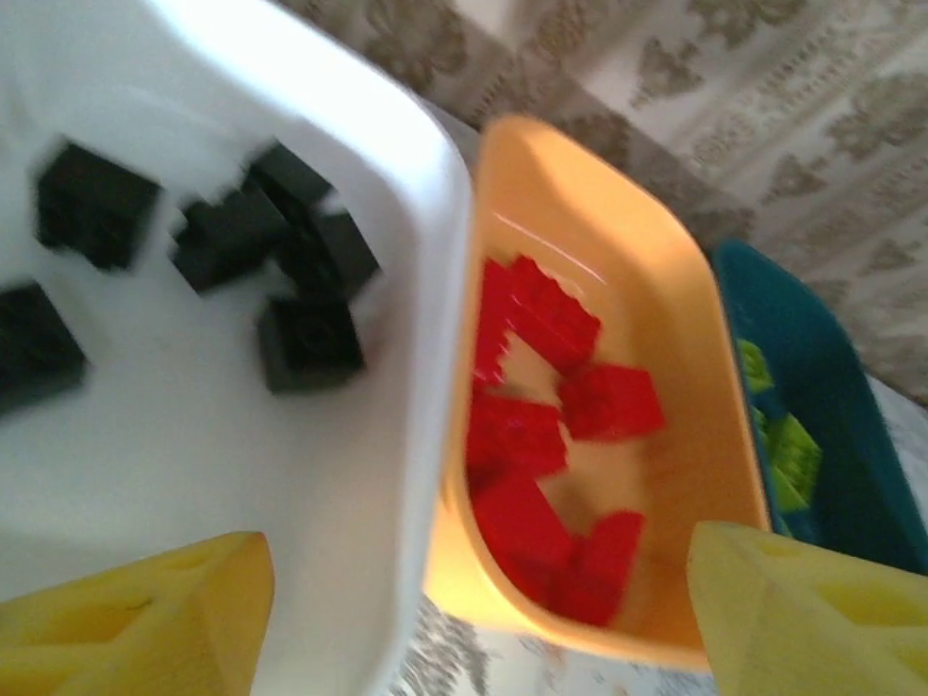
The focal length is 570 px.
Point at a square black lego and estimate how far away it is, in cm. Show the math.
Position in the image: (44, 363)
Opposite edges: (43, 292), (43, 399)
Span in pixels = 399 − 292 = 107 px
Actual span ≈ 3.1 cm
Depth = focal length × actual span ÷ span in pixels = 570 × 3.1 ÷ 107 = 16.5 cm
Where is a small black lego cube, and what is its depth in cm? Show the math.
Position in the image: (94, 203)
Opposite edges: (72, 249), (111, 161)
Span in pixels = √((111 − 72)² + (249 − 161)²) = 96 px
Actual span ≈ 3.2 cm
Depth = focal length × actual span ÷ span in pixels = 570 × 3.2 ÷ 96 = 19.0 cm
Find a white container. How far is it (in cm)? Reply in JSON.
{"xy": [176, 450], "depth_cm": 18.5}
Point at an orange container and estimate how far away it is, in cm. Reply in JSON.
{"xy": [553, 203], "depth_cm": 32.8}
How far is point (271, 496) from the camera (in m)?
0.196
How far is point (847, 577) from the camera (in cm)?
7.0
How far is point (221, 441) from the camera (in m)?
0.195
